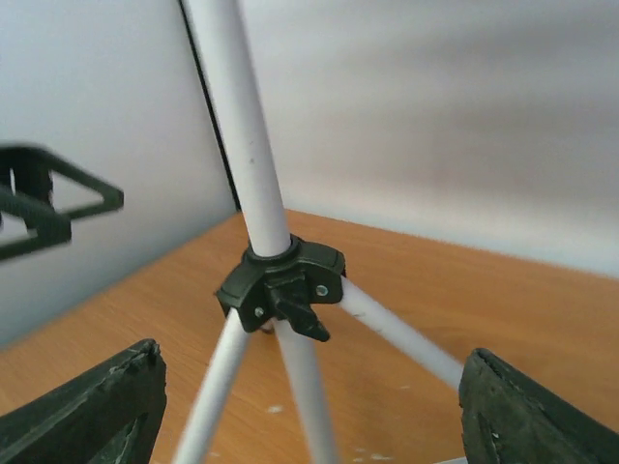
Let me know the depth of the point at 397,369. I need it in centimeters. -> 41.1 centimeters from the camera.
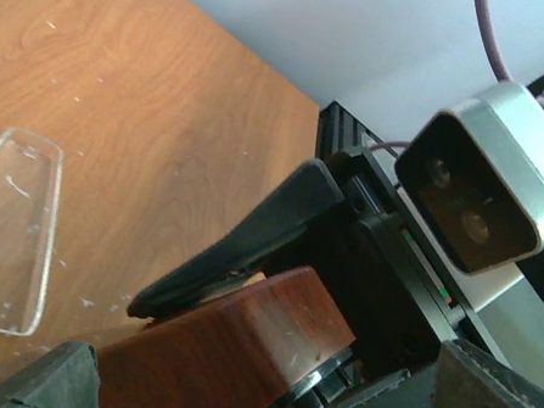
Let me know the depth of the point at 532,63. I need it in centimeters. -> 67.7 centimeters from the camera.
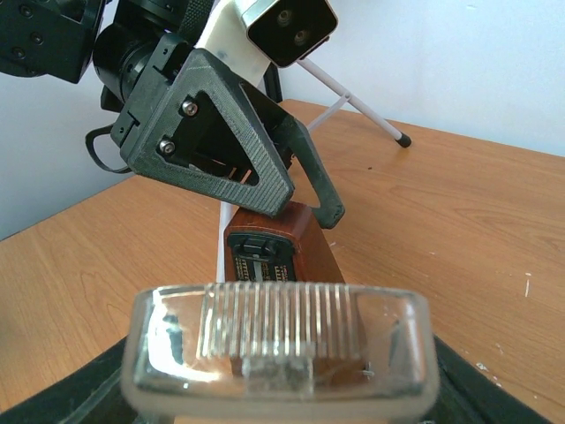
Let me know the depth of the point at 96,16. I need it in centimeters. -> 20.0 centimeters from the camera.
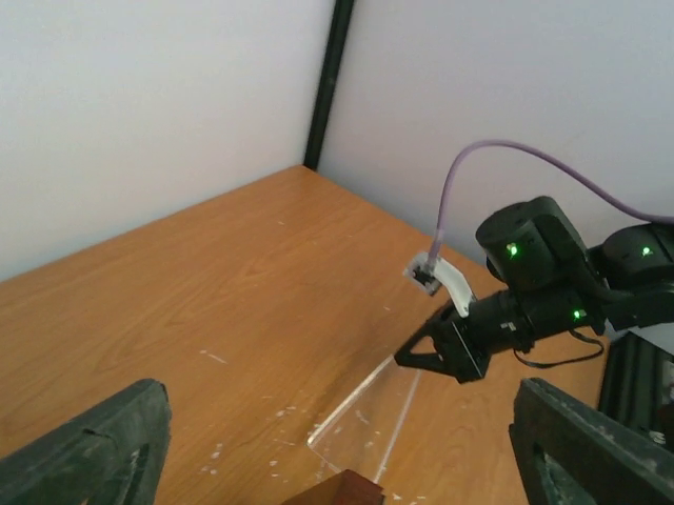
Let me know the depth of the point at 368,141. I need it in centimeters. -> 87.8 centimeters from the camera.
